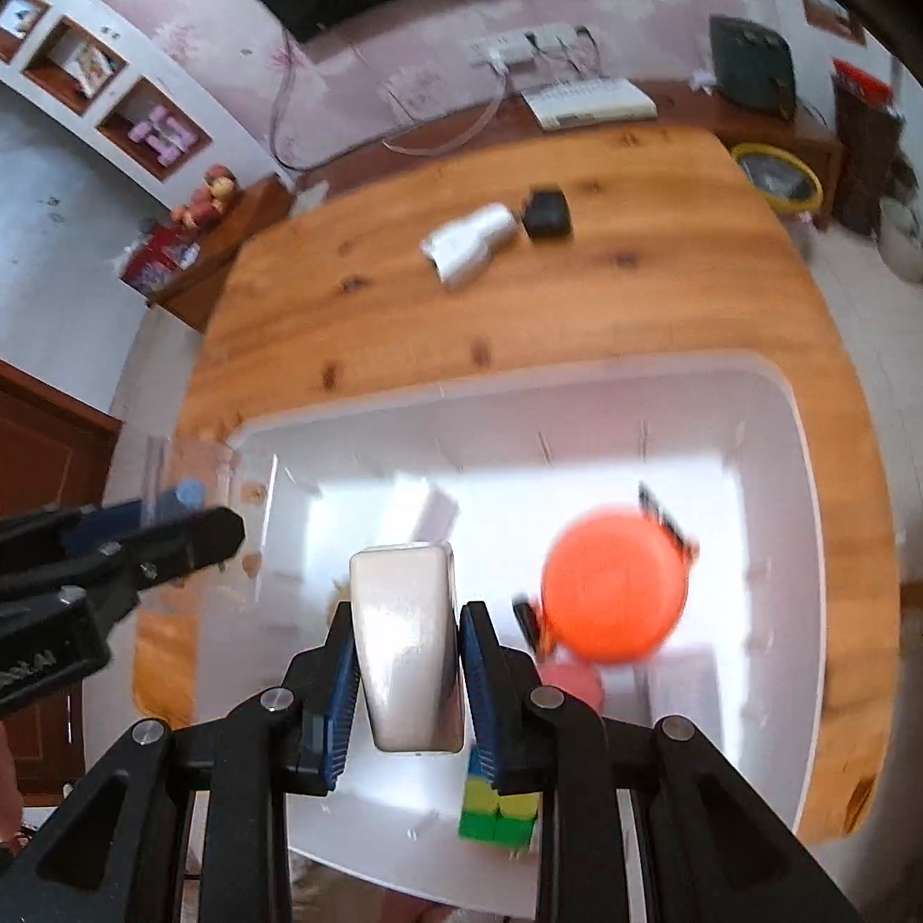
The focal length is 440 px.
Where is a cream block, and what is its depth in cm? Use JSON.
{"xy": [407, 639], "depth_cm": 9.7}
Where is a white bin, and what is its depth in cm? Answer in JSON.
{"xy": [790, 497], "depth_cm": 13.4}
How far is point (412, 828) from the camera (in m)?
0.198
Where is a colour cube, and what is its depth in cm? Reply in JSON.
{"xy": [498, 810], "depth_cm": 15.9}
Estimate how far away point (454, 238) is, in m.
0.309
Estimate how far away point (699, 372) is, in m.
0.152
